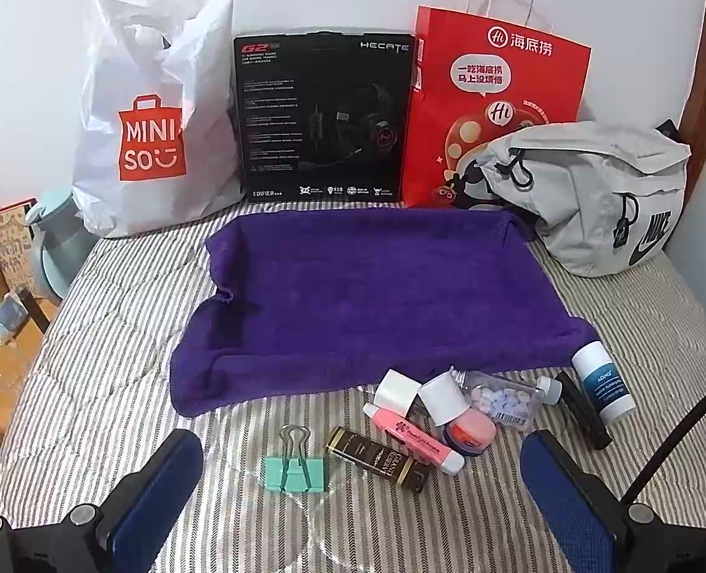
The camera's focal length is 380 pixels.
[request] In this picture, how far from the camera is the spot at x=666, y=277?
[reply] 447 millimeters
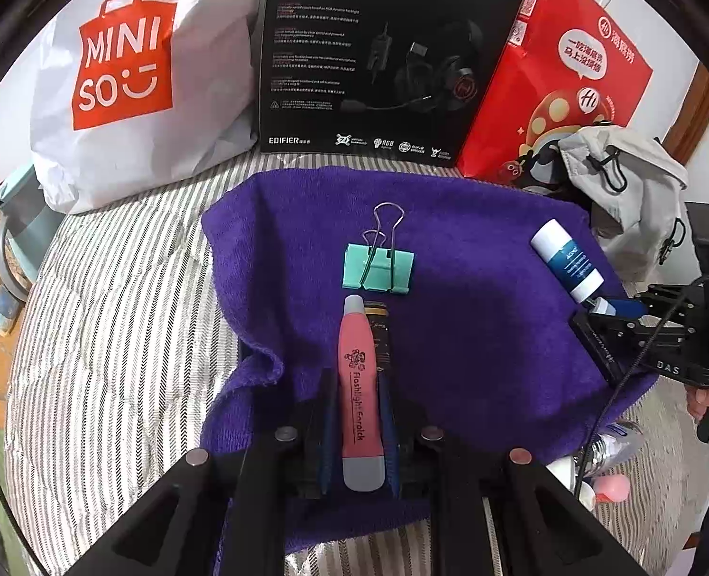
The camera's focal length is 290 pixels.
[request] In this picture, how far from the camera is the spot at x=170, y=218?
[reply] 202 millimeters
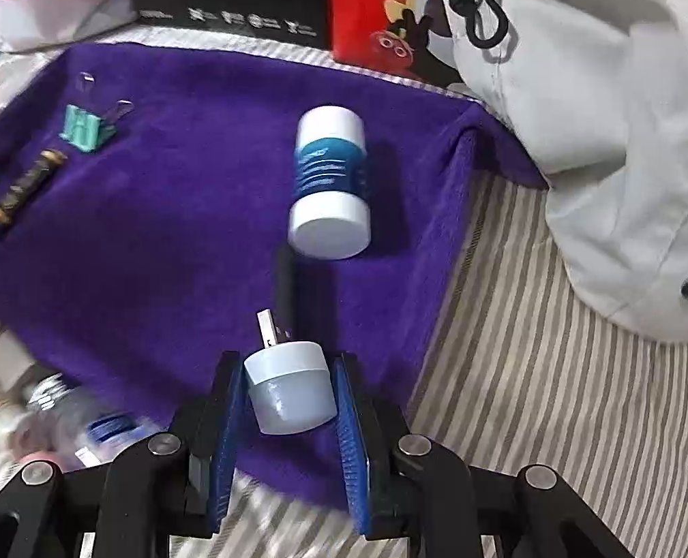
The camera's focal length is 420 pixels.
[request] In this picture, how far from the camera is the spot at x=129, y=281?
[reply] 198 millimeters
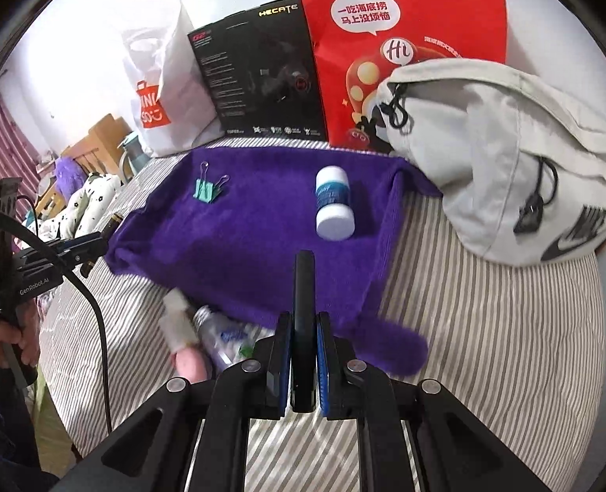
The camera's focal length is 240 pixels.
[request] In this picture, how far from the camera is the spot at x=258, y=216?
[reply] 280 millimeters
